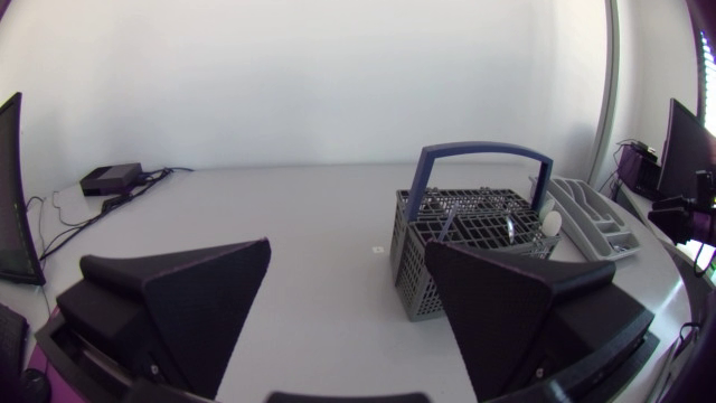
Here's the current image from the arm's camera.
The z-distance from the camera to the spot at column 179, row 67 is 22.2 inches.
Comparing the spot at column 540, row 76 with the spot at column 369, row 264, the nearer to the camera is the spot at column 369, row 264.
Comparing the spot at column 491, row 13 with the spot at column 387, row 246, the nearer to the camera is the spot at column 387, row 246.
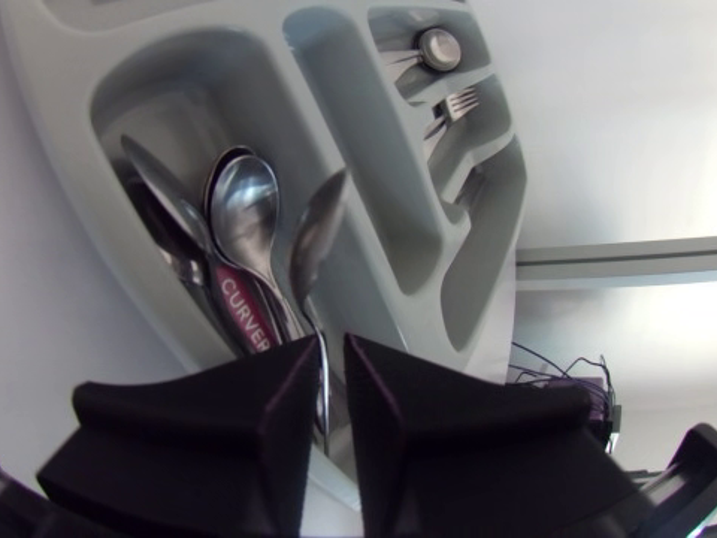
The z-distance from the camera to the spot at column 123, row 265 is 2.5 inches.
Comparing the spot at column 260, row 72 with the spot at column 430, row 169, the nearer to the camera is the spot at column 260, row 72.
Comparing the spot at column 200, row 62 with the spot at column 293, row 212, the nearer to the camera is the spot at column 200, row 62.
